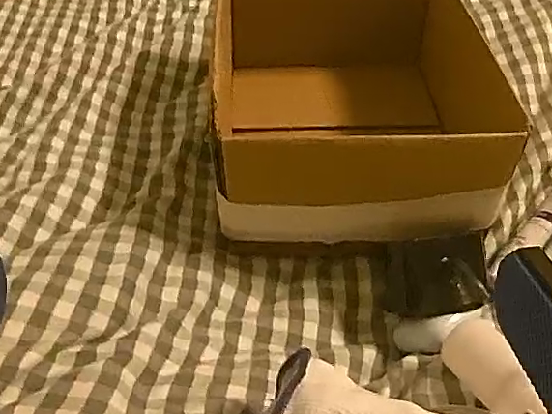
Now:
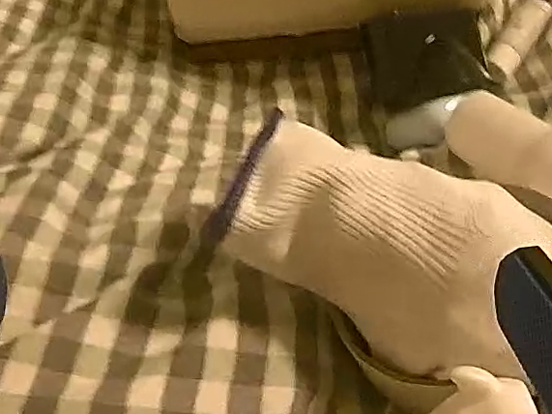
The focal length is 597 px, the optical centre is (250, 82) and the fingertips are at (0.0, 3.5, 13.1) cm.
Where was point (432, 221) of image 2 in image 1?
out of view
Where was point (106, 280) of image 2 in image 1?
out of view
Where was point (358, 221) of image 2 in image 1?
out of view
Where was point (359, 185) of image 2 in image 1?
out of view
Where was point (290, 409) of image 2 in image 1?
out of view
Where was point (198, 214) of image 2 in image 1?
[232, 408]
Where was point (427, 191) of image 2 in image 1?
out of view
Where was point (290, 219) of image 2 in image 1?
out of view
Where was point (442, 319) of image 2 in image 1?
out of view
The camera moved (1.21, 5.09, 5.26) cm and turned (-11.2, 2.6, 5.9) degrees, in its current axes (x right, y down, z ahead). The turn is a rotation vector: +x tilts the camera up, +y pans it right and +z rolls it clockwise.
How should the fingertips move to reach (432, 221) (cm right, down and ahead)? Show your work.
Match in image 1: out of view, so can't triangulate
Depth ≈ 14.7 cm
Right of the camera ≈ 4.7 cm
Down from the camera ≈ 3.6 cm
From the fingertips = (right, down, depth) − fingertips = (4.7, 3.6, 14.7) − (0.0, 3.5, 13.1) = (4.7, 0.1, 1.6) cm
Is that point where the fingertips would close? no
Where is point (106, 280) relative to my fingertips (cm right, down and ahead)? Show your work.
Match in image 1: out of view, so can't triangulate
Depth ≈ 17.8 cm
Right of the camera ≈ -4.5 cm
Down from the camera ≈ 6.3 cm
From the fingertips = (right, down, depth) − fingertips = (-4.5, 6.3, 17.8) − (0.0, 3.5, 13.1) = (-4.5, 2.8, 4.7) cm
Is that point where the fingertips would close? no
